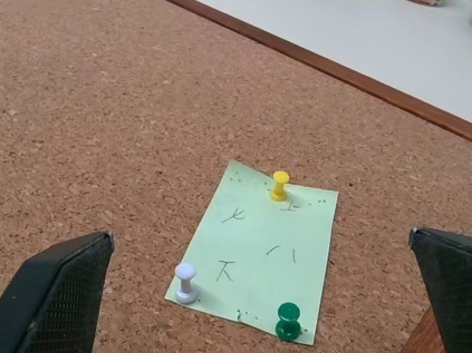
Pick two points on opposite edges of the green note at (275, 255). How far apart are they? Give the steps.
Real span ≈ 5.0 cm
Edge pixels: (195, 231), (325, 270)
Span in the image = √((325 − 195)² + (270 − 231)²) = 136 px
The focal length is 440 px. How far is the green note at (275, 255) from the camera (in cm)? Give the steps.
Distance = focal length × real span / span in the image = 440 × 5.0 / 136 = 16.2 cm
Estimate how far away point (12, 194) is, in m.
0.173
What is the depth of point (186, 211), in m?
0.178
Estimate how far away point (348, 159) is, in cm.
21.8
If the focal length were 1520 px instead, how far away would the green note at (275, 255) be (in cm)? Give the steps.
Distance = focal length × real span / span in the image = 1520 × 5.0 / 136 = 55.9 cm
